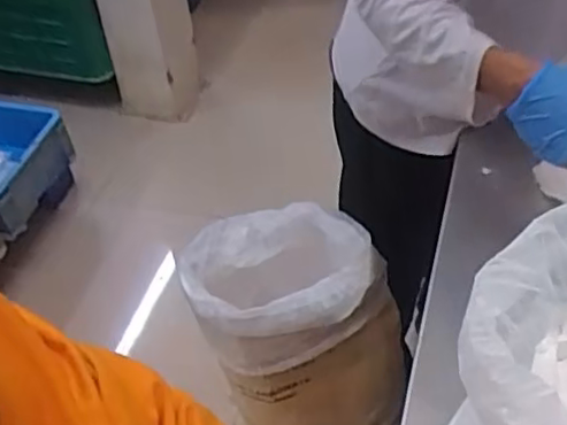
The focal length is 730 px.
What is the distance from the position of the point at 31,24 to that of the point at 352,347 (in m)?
1.75

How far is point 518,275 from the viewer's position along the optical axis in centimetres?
46.1

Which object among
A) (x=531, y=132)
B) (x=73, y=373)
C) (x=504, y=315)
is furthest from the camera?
(x=531, y=132)

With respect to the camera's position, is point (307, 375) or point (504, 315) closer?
point (504, 315)

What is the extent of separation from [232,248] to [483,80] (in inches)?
28.34

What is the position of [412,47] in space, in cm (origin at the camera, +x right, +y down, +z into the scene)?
(13.6, -17.2, 77.1)

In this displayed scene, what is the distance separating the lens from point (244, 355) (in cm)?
117.0

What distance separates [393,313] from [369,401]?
19.5 centimetres

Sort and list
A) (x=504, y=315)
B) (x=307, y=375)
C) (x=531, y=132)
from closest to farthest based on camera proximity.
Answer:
(x=504, y=315), (x=531, y=132), (x=307, y=375)

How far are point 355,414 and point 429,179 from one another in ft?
1.70

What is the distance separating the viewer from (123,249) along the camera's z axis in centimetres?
224.2

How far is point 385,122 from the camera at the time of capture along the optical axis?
1.06 m

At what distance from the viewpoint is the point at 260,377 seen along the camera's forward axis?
1188 mm

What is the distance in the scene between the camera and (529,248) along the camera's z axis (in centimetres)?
47.3

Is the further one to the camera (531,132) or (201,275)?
(201,275)

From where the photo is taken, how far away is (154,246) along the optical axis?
2.21m

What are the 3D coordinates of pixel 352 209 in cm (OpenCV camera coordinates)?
(12.0, -0.4, 125.6)

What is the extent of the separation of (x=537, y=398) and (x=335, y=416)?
1.00 metres

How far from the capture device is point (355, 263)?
3.747 ft

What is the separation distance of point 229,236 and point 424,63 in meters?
0.64

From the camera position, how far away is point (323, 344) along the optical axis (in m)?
1.17

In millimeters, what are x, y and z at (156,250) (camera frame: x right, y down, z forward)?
(-355, 117, 2214)
